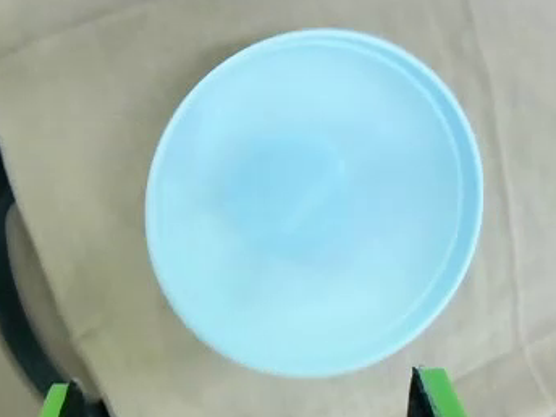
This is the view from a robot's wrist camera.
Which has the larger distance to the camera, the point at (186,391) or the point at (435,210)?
The point at (186,391).
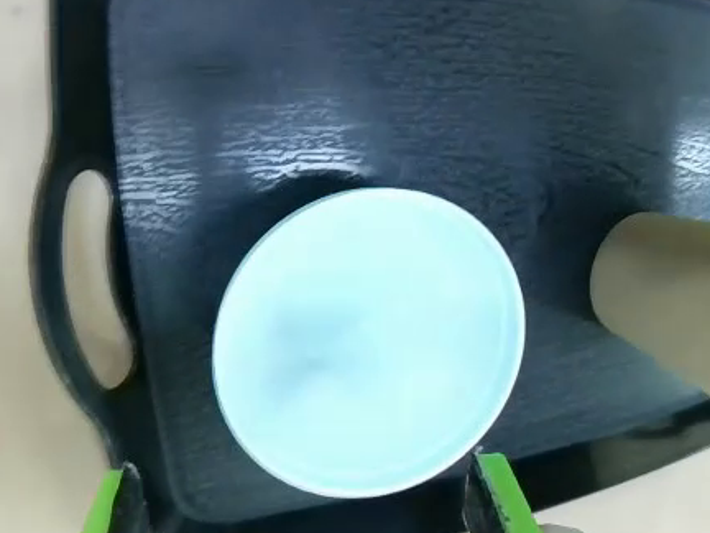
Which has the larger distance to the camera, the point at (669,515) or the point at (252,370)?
The point at (669,515).
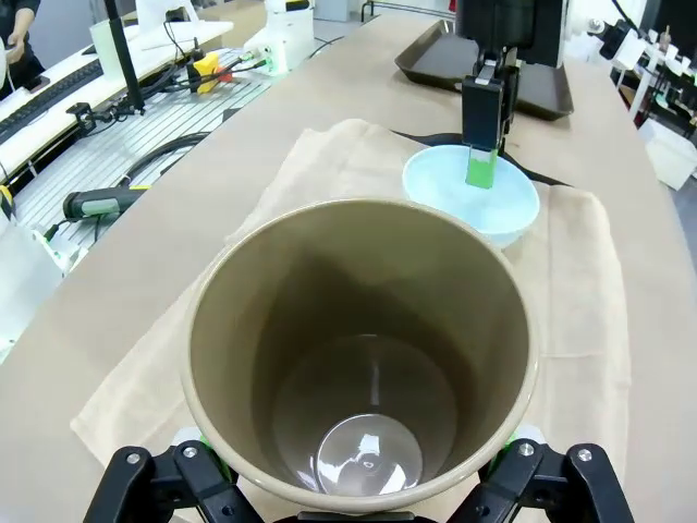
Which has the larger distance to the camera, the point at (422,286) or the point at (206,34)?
The point at (206,34).
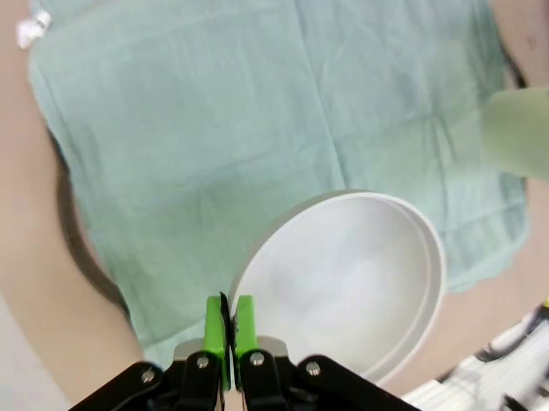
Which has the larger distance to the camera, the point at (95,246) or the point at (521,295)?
The point at (521,295).
